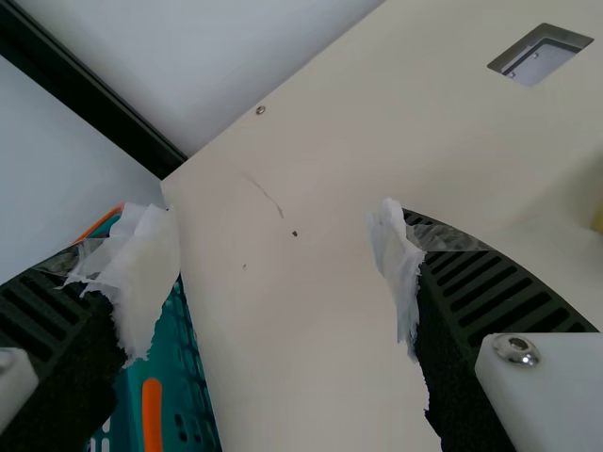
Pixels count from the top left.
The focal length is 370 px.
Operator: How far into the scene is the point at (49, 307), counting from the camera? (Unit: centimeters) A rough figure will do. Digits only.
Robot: 8
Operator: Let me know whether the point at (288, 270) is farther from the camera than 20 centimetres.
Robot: yes
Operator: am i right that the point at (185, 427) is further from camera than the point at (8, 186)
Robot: no
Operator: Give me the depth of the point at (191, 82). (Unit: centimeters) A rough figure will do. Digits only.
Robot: 49
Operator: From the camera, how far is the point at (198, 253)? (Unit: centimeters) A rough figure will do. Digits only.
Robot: 40
